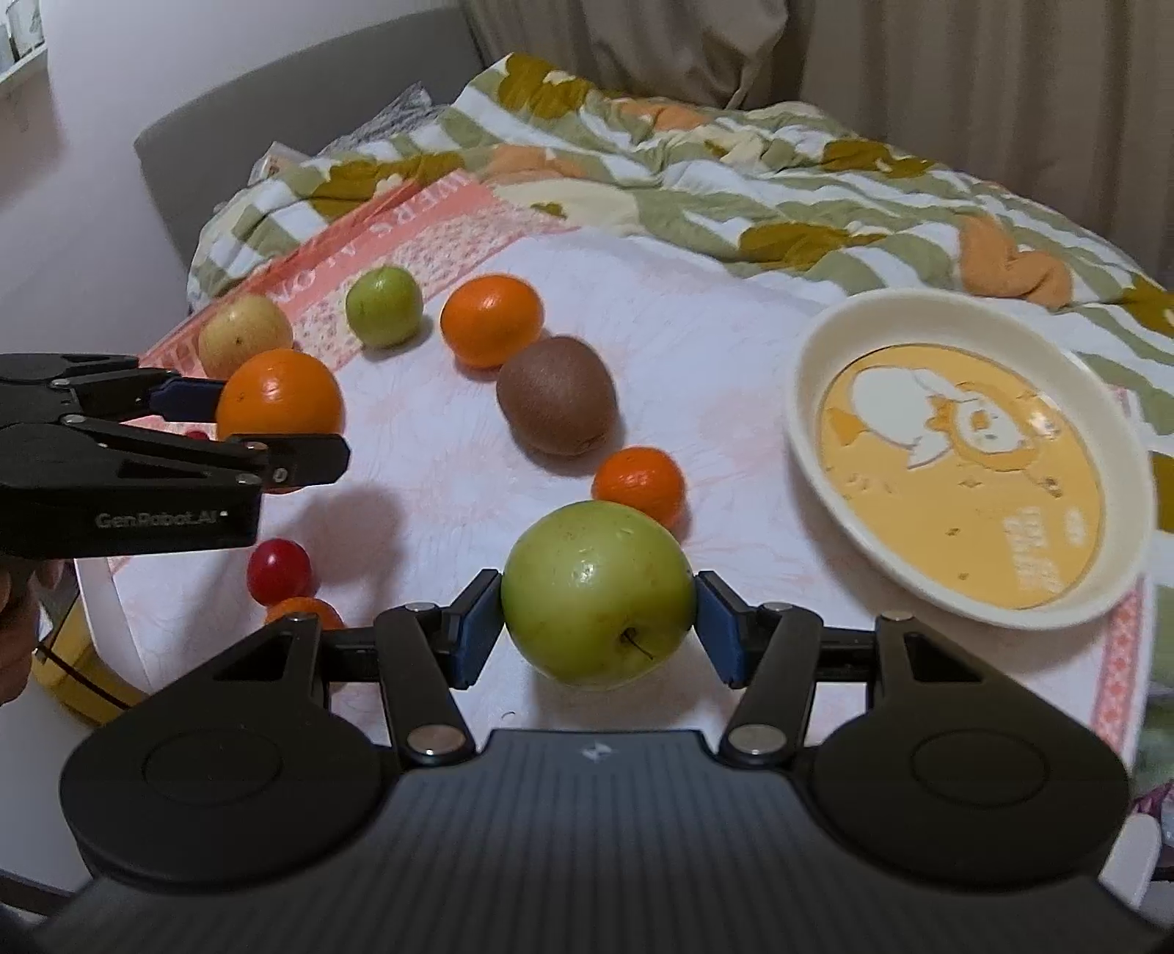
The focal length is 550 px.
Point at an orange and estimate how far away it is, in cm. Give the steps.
Location: (491, 316)
Edge pixels: (449, 346), (534, 290)
Size in the image = √((534 − 449)² + (346 − 290)²) = 102 px
Actual size ≈ 5.6 cm
Depth = focal length × actual size / size in the image = 550 × 5.6 / 102 = 30.2 cm
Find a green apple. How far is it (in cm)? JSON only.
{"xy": [596, 584], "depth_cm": 11.9}
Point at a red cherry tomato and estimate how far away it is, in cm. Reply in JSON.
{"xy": [279, 574], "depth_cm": 20.4}
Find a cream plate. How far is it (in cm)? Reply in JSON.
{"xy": [972, 455], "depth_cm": 21.6}
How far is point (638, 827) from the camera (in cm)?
4.4
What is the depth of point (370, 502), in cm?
25.3
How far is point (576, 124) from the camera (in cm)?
95.4
